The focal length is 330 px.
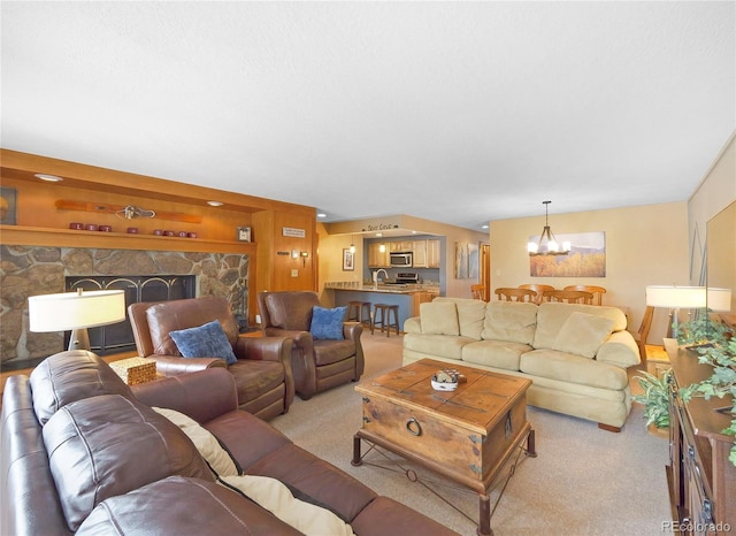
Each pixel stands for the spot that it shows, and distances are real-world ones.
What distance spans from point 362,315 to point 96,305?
5567 millimetres

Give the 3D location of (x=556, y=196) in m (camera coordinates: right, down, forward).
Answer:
(2.58, -0.99, 4.54)

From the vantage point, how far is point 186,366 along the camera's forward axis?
93.8 inches

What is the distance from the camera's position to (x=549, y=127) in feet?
7.70

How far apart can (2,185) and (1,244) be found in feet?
2.10

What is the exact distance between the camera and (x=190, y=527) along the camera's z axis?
1.74 ft

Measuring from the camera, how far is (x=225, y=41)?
150 cm

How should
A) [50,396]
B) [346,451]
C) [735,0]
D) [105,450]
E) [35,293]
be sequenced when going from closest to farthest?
[105,450], [50,396], [735,0], [346,451], [35,293]

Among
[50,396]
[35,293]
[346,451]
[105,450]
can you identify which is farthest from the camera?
[35,293]

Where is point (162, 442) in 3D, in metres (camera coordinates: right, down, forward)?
(-0.48, 0.40, 0.77)

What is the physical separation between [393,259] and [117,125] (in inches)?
259

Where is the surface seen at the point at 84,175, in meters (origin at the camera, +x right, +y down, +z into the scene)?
(-2.95, -0.96, 3.44)

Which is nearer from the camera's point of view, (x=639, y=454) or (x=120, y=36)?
(x=120, y=36)

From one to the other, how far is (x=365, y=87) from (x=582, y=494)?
2.62 m

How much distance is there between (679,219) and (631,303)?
1441mm

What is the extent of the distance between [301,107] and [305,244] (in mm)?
3913

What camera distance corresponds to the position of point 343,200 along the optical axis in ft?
16.5

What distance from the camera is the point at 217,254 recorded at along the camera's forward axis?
5.19 m

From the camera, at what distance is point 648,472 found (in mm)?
2076

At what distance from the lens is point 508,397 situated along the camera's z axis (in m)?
2.02

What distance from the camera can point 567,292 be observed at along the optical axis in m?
4.68

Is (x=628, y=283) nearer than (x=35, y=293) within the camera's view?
No

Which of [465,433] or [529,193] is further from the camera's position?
[529,193]
